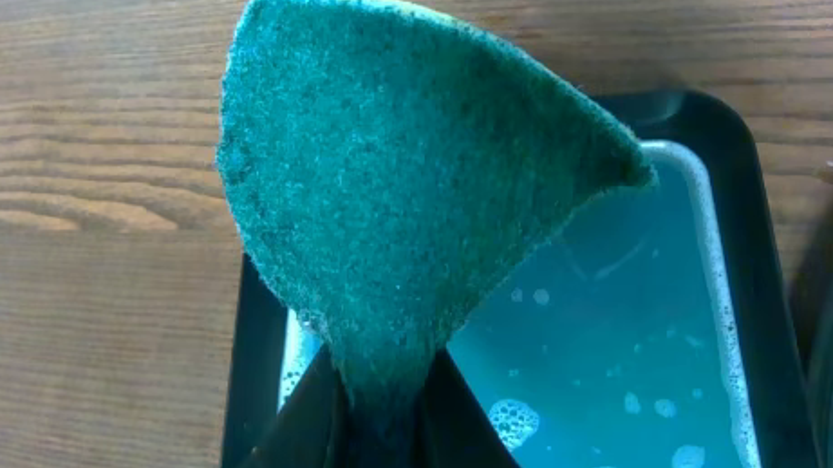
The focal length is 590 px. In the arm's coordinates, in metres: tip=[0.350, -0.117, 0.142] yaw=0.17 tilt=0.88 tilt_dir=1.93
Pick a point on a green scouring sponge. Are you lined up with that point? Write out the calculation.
Green scouring sponge: pixel (416, 154)
Spot straight below the gripper: (377, 373)
Gap right in the picture ≈ 0.011 m
Gap up in the picture ≈ 0.025 m
Picture right, in the arm's axes = (cos(yaw), sin(yaw)) = (cos(0.17), sin(0.17)) = (0.986, 0.169)
Picture up, in the arm's axes = (-sin(yaw), cos(yaw)) = (-0.169, 0.986)
Move = gap right * picture right + gap up * picture up = 0.011 * (0.986, 0.169) + 0.025 * (-0.169, 0.986) = (0.007, 0.027) m
Target = tip + move = (0.350, -0.117) + (0.007, 0.027) = (0.357, -0.090) m
Distance to move = sqrt(0.007^2 + 0.027^2) = 0.028 m
Lined up (within 0.02 m)? 0.028 >= 0.02, so no
